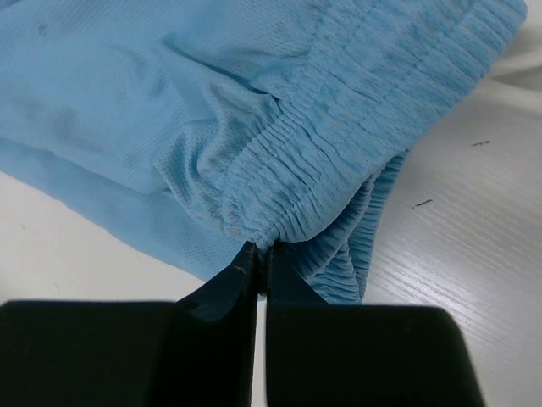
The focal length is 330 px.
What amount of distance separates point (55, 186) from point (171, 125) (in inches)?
4.61

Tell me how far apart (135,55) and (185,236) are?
0.101 m

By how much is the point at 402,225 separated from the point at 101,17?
187 mm

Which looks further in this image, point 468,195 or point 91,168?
point 91,168

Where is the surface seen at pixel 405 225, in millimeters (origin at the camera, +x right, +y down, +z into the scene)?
(64, 13, 168)

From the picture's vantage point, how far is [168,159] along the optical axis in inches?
6.32

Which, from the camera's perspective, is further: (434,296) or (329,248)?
(434,296)

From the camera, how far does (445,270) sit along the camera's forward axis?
169 mm

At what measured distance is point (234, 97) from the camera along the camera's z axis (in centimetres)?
14.3

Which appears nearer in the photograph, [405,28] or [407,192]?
[405,28]

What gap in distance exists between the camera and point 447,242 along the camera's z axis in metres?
0.164

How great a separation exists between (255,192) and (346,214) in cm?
4.0

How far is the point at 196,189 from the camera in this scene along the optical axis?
155 mm

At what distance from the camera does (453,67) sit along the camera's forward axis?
0.105 metres

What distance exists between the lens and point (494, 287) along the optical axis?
16.4cm

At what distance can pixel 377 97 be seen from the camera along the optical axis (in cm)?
11.4

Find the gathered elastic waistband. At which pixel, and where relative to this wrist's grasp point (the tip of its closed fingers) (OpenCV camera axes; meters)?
(339, 153), offset (0.028, -0.037, -0.028)

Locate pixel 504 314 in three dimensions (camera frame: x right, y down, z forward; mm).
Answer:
(114, 57, 166)
